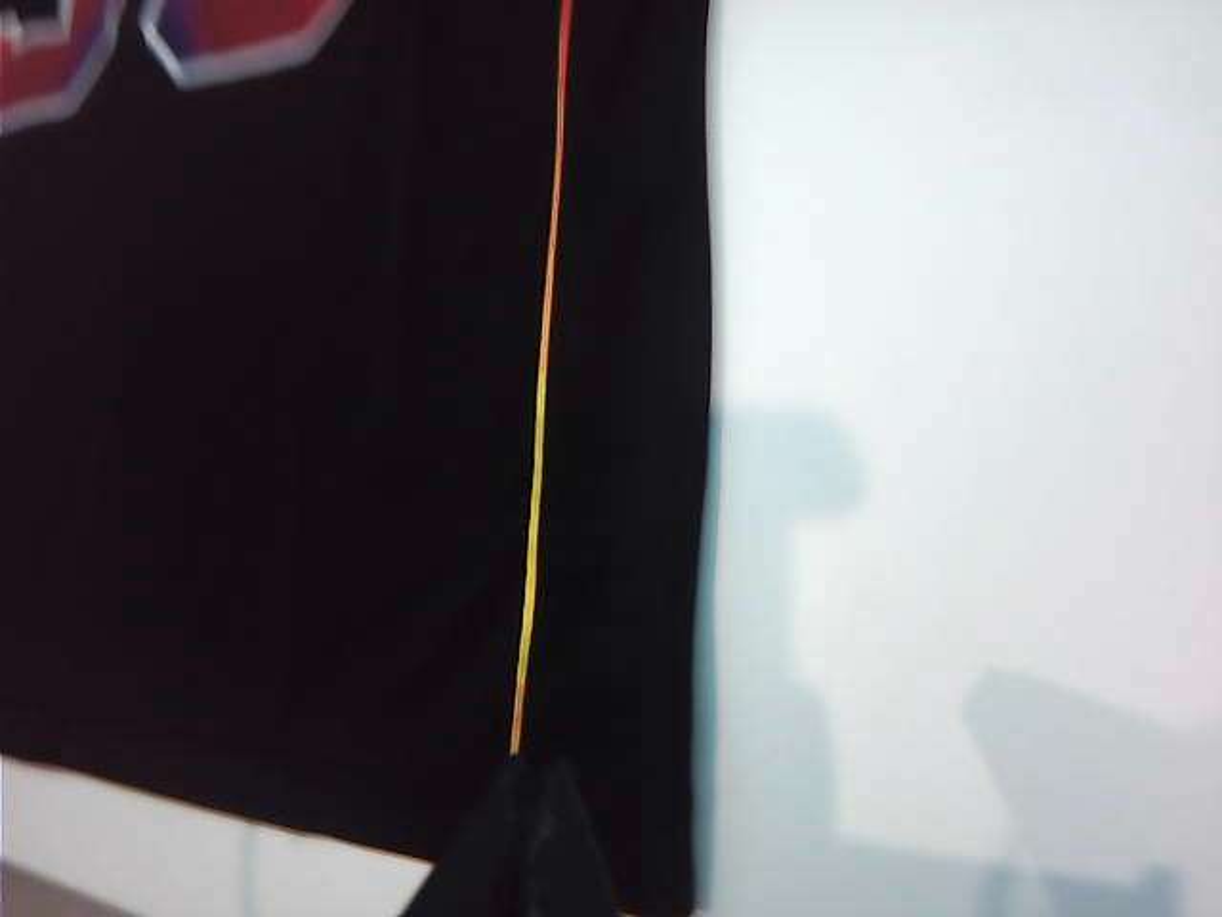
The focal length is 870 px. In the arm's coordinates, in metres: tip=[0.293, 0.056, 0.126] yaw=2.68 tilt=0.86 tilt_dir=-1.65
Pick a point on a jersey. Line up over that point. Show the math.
Jersey: at (289, 423)
Going straight down, the gripper lands at: (768, 732)
Error right in the image: about -0.140 m
Error up in the image: about 0.080 m
Image right, in the arm's axes = (cos(yaw), sin(yaw)) = (cos(2.68), sin(2.68)) = (-0.895, 0.445)
Image up, in the arm's axes = (-sin(yaw), cos(yaw)) = (-0.445, -0.895)
Move = error right * image right + error up * image up = -0.140 * (-0.895, 0.445) + 0.080 * (-0.445, -0.895) = (0.090, -0.134) m
New position = tip + move = (0.293, 0.056) + (0.090, -0.134) = (0.383, -0.078) m
Length of the move = sqrt(0.090^2 + (-0.134)^2) = 0.161 m
Lined up already (within 0.02 m)? 0.161 >= 0.02, so no
